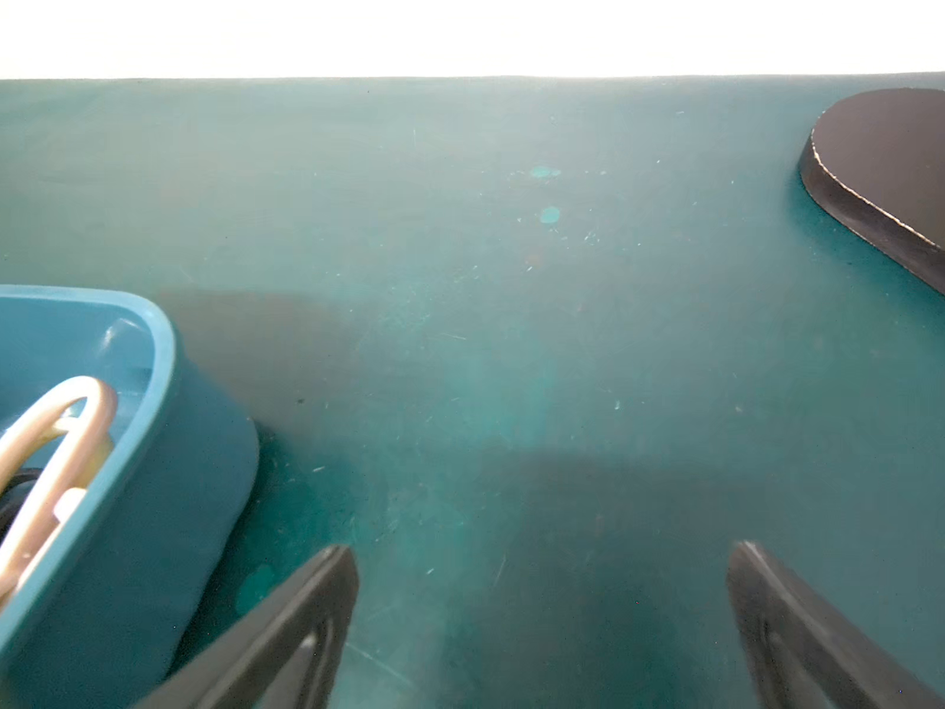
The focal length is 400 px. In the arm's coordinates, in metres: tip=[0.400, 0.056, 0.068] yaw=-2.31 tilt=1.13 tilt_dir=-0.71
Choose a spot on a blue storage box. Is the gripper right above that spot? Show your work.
Blue storage box: at (160, 367)
Spot straight below the gripper: (536, 610)
Error right in the image ≈ -0.105 m
Error up in the image ≈ 0.047 m
Image right, in the arm's axes = (cos(yaw), sin(yaw)) = (cos(-2.31), sin(-2.31)) = (-0.674, -0.739)
Image up, in the arm's axes = (-sin(yaw), cos(yaw)) = (0.739, -0.674)
Move = error right × image right + error up × image up = -0.105 × (-0.674, -0.739) + 0.047 × (0.739, -0.674) = (0.106, 0.046) m
New position = tip + move = (0.400, 0.056) + (0.106, 0.046) = (0.506, 0.102) m
Distance to move = √(0.106² + 0.046²) = 0.116 m
Lined up (within 0.02 m)? 0.116 ≥ 0.02, so no
